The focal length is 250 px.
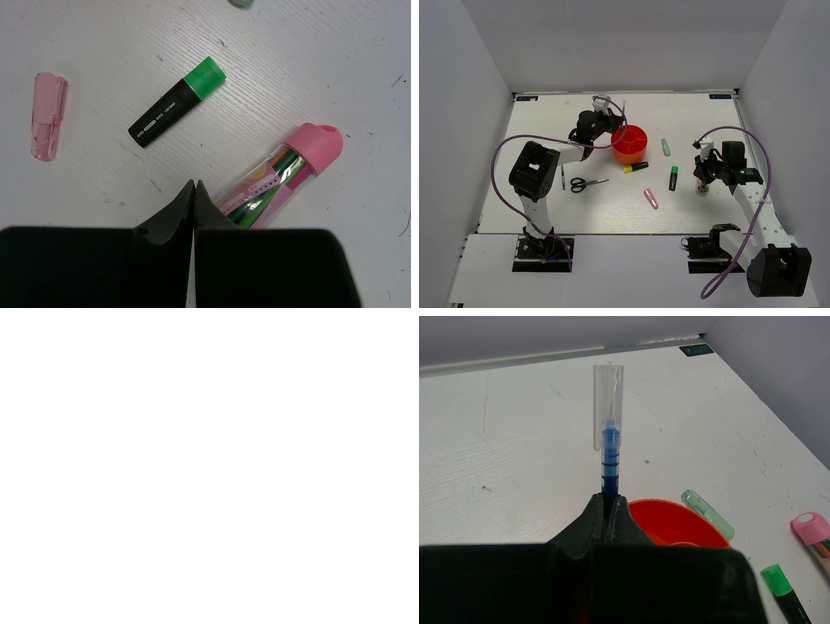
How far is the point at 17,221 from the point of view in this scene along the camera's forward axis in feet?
0.87

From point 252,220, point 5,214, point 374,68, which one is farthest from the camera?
point 5,214

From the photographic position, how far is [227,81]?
24.2 centimetres

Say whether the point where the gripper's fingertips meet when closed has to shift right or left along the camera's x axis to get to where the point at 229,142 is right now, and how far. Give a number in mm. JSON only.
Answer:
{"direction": "right", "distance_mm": 29}

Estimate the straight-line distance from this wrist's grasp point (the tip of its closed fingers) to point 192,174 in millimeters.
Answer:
103

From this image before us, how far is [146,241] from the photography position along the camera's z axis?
41 millimetres

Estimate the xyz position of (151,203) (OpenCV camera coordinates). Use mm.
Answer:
(-55, 46, 257)

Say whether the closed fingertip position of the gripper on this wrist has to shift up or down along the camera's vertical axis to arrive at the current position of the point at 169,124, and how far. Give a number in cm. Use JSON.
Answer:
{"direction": "up", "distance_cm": 4.8}

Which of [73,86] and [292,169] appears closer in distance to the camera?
[292,169]

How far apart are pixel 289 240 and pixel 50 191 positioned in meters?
0.29

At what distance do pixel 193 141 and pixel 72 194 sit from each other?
0.14 meters

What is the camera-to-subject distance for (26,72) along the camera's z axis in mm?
249

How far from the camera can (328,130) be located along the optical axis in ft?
0.72

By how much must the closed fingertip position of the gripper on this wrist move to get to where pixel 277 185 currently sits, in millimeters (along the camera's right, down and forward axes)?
(66, 7, 60)

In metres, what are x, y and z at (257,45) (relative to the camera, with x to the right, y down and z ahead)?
(0.049, -0.107, 0.238)

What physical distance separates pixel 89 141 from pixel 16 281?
0.24 meters

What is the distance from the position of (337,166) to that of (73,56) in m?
0.28

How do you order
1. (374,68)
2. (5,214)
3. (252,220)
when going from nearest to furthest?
(252,220)
(374,68)
(5,214)

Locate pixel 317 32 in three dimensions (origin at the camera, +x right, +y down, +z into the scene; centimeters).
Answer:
(10.5, -11.8, 23.5)

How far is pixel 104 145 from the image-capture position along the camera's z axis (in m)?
0.25

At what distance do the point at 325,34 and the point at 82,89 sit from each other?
0.789 ft

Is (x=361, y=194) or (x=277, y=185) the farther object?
(x=361, y=194)

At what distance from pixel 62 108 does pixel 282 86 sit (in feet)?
0.72

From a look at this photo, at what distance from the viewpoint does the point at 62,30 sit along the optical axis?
0.800ft

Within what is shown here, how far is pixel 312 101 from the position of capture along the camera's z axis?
9.49 inches

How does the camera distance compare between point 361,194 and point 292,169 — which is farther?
point 361,194

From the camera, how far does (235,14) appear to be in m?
0.24
